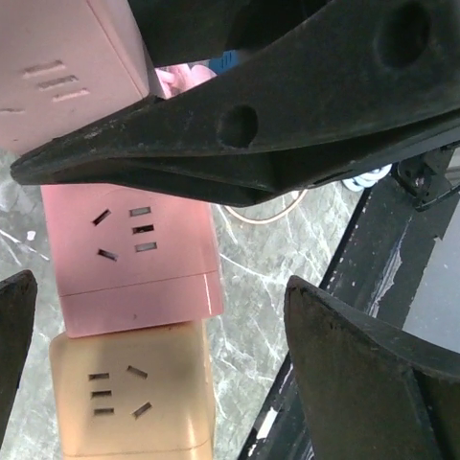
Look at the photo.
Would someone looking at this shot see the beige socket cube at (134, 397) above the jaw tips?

No.

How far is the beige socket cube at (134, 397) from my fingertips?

About 0.042 m.

